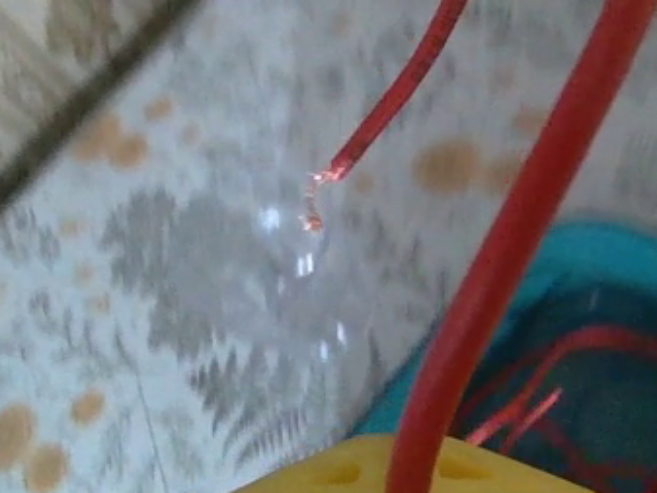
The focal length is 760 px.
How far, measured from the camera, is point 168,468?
421 millimetres

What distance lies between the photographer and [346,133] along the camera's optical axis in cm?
48.5

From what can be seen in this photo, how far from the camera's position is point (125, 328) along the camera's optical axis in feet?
1.570

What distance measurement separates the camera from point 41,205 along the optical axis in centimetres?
56.3

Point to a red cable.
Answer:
(572,129)

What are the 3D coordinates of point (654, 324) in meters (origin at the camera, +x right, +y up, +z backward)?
(0.152, -0.036, -0.347)

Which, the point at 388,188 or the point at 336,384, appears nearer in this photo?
the point at 336,384

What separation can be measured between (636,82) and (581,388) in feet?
0.599

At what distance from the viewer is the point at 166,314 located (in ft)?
1.546

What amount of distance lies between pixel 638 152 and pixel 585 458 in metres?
0.166

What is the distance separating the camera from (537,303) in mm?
361

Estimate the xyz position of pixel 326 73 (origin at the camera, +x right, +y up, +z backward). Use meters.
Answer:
(-0.001, 0.119, -0.518)

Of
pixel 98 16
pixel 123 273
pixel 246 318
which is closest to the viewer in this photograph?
pixel 246 318

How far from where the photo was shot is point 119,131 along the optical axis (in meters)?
0.570

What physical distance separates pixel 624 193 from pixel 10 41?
0.473 m

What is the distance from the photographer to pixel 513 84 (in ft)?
1.479

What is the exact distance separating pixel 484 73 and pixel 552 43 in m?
0.046

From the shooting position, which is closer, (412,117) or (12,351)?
(412,117)
